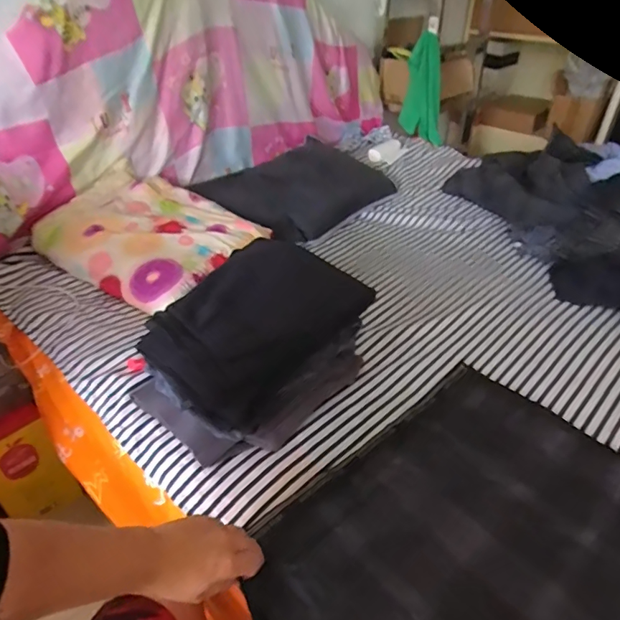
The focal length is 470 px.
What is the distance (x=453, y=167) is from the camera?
5.317ft

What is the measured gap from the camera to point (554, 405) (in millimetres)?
821

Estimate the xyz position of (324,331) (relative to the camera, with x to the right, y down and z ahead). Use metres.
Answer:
(0.023, 0.033, 0.717)

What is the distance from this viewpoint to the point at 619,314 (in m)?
1.012

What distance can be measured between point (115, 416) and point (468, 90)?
1.898 m

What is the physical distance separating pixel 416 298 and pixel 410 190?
21.12 inches

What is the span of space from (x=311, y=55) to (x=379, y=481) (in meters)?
1.468

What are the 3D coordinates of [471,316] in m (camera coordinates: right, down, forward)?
(0.359, 0.014, 1.038)

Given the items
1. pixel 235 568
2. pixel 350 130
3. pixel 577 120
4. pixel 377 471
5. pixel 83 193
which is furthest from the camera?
pixel 577 120

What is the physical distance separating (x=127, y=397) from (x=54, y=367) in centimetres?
20.6

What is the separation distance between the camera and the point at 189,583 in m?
0.481

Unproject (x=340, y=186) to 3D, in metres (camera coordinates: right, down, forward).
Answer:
(0.094, -0.381, 1.441)

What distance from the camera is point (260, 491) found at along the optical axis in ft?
2.209

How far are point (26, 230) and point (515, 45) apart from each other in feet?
7.517

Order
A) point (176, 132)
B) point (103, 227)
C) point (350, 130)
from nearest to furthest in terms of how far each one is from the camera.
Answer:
1. point (103, 227)
2. point (176, 132)
3. point (350, 130)

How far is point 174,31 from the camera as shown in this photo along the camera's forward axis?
3.905 ft

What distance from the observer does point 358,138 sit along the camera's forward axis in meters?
1.773

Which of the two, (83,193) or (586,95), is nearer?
(83,193)

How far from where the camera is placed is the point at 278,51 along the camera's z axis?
1.416 m

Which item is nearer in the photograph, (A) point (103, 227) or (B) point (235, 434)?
(B) point (235, 434)

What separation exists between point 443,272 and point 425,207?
0.308m

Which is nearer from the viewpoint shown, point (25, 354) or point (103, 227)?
point (25, 354)

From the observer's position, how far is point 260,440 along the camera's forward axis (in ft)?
2.384
